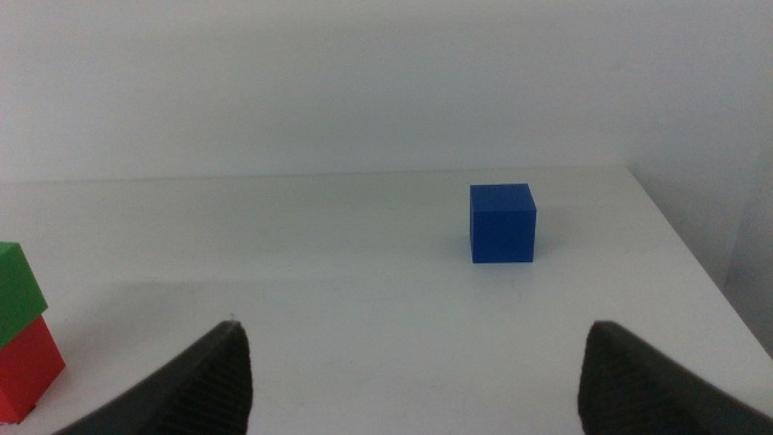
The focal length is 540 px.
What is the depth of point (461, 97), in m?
0.59
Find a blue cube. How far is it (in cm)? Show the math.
Location: (504, 222)
Edges: (503, 184), (503, 262)
Span in pixels = 262 - 184 = 78 px
True span ≈ 6.7 cm
Distance from the camera = focal length · true span / span in pixels = 540 · 6.7 / 78 = 46.4 cm
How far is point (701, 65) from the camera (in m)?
0.56
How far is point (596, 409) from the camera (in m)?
0.11
